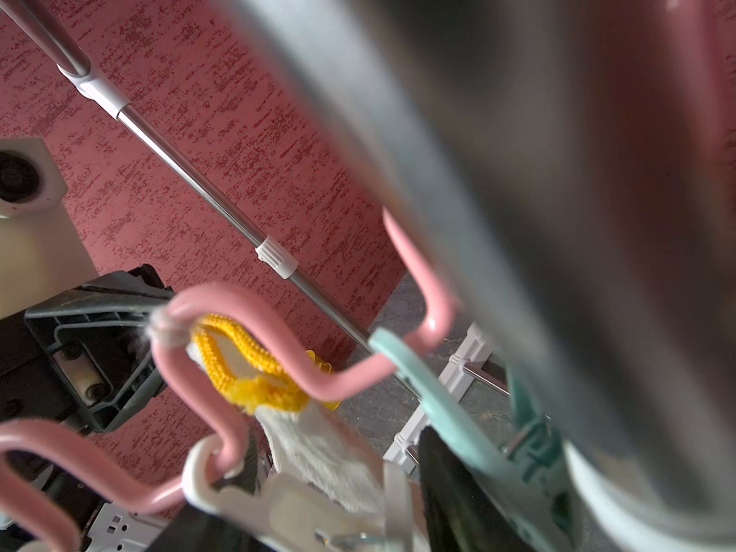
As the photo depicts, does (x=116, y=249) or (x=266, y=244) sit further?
(x=116, y=249)

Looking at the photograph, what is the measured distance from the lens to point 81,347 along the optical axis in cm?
13.2

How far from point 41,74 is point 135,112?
0.48 metres

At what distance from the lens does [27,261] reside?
0.14 metres

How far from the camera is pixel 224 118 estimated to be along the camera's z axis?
0.68 meters

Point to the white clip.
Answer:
(296, 501)

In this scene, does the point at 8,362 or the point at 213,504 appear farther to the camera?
the point at 8,362

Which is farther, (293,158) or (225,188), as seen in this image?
(293,158)

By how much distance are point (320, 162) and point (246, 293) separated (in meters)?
0.80

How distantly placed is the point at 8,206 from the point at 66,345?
0.209 feet

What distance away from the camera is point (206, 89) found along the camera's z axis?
2.132ft

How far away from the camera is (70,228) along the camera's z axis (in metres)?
0.15

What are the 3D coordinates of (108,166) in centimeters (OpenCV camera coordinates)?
(-52.7, -20.8, 57.0)

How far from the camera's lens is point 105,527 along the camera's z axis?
36.6 centimetres

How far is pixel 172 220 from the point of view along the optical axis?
0.64 meters

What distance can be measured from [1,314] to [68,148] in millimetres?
623

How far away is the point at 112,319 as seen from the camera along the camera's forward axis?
0.400ft

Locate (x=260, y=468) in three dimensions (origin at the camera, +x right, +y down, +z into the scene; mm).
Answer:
(-30, 49, 84)
